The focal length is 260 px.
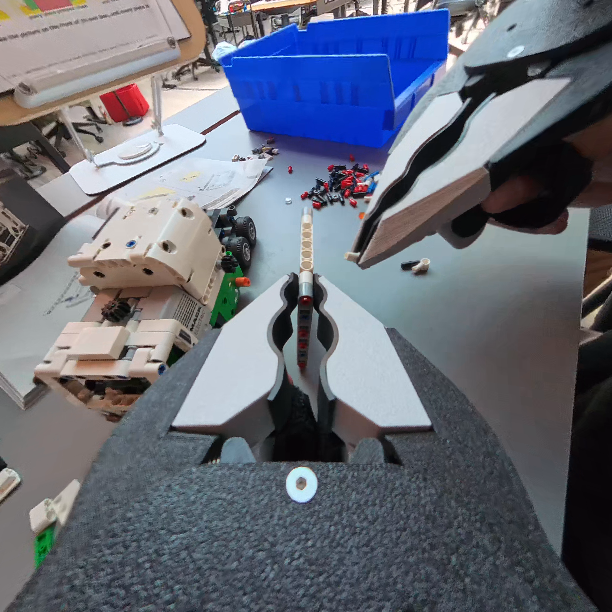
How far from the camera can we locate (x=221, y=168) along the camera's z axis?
40.0cm

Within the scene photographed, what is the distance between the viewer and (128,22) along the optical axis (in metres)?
0.34

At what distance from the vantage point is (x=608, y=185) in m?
0.14

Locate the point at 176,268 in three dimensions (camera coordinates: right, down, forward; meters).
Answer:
(-0.074, -0.021, 0.147)

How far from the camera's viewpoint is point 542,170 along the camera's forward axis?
0.11 metres

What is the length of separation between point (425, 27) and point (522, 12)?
39.3 centimetres

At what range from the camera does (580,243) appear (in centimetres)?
22.4

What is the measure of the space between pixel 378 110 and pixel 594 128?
0.28 metres

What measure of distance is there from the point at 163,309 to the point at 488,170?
17.2 cm

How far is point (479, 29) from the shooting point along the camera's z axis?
109.20 inches

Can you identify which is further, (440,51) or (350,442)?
(440,51)

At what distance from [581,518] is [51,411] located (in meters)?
0.40

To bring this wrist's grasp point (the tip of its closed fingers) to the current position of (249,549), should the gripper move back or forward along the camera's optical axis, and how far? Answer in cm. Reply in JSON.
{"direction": "back", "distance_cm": 11.1}

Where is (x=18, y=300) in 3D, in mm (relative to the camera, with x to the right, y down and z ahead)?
(-310, -6, 277)

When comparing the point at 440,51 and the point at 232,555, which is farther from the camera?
the point at 440,51

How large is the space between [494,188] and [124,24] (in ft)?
1.66

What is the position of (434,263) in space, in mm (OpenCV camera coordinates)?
(117, -39, 234)

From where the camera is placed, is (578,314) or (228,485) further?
(578,314)

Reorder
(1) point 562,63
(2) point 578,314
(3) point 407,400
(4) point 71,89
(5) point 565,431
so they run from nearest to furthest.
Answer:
(3) point 407,400
(1) point 562,63
(5) point 565,431
(2) point 578,314
(4) point 71,89

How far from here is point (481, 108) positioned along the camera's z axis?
11.7 cm

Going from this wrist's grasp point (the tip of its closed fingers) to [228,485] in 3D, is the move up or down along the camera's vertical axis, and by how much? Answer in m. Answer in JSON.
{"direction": "down", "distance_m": 0.049}

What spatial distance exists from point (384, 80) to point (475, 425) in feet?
1.24

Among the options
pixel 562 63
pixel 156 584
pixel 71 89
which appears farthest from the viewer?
pixel 71 89

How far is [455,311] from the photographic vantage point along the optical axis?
0.20 metres

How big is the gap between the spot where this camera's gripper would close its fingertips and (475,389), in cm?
13.2

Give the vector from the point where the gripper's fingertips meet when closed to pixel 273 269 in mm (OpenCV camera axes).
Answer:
(-33, -22, 106)

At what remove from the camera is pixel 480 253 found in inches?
9.19
